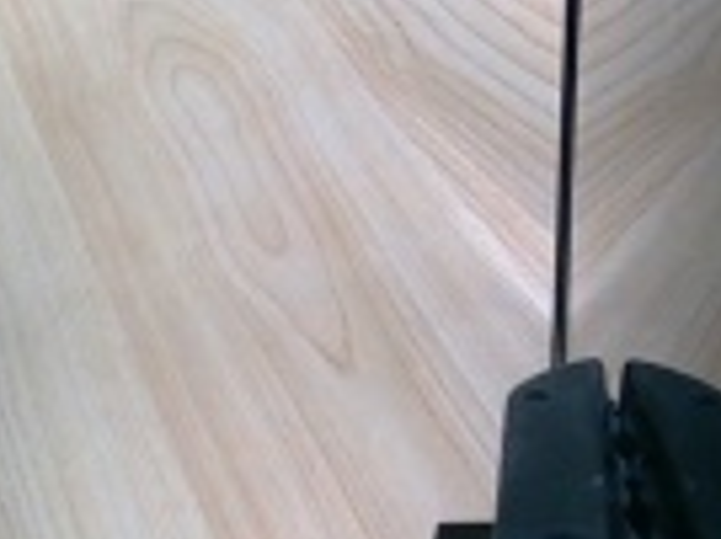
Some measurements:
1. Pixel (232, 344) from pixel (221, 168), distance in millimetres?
Looks like 71 mm.
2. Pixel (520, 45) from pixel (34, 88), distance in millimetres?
Looks like 156 mm.
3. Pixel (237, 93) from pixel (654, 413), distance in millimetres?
Looks like 285 mm.
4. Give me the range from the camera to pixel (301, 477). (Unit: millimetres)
Its depth is about 253 mm.
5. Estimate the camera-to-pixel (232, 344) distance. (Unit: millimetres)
Estimated at 289 mm.
